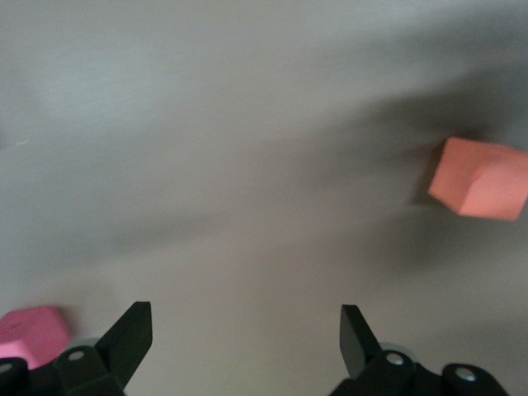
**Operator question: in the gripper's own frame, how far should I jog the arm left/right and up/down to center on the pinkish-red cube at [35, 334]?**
The in-plane displacement from the gripper axis to the pinkish-red cube at [35, 334] amounts to 259 millimetres to the left and 111 millimetres down.

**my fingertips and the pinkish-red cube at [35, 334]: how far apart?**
Estimated at 344 millimetres.

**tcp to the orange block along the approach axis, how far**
131 millimetres more.

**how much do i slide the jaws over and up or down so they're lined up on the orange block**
Just 205 millimetres to the right and 73 millimetres up.

